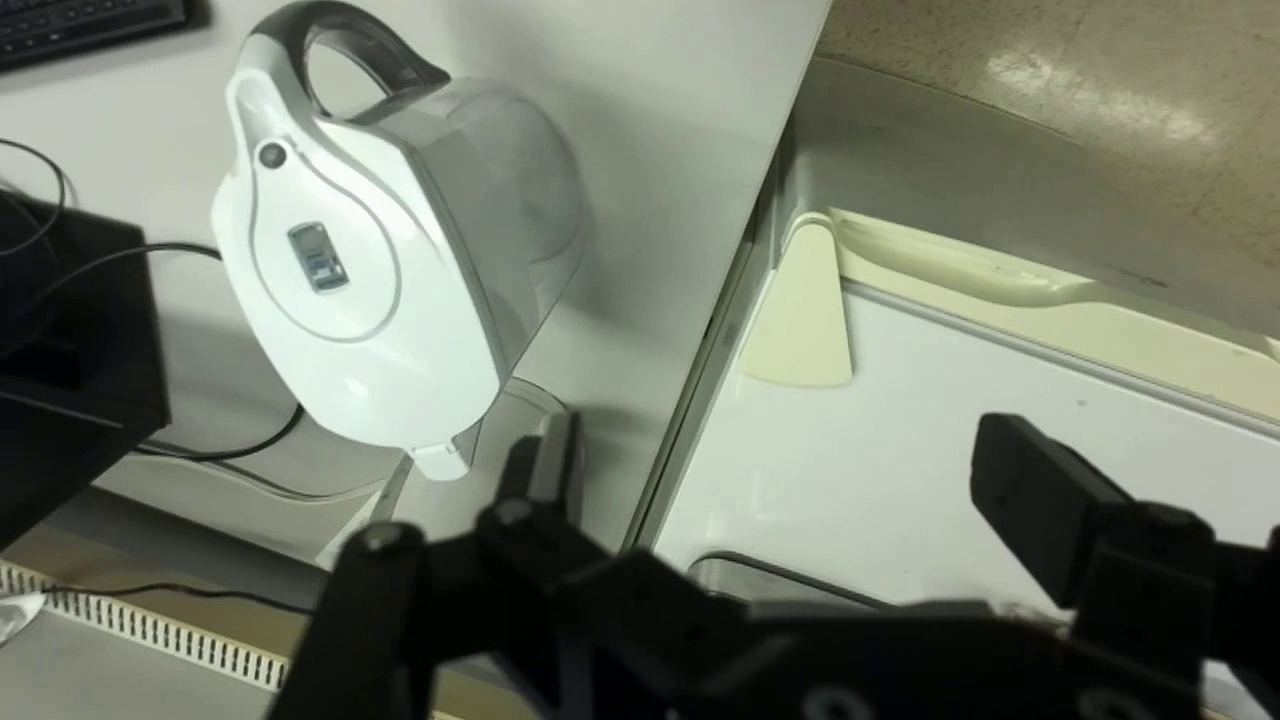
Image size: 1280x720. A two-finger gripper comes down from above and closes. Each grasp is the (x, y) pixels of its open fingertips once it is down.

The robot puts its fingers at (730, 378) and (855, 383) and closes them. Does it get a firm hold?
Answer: No

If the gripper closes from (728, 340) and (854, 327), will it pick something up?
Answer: Yes

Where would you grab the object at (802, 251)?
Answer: [[732, 313], [862, 290]]

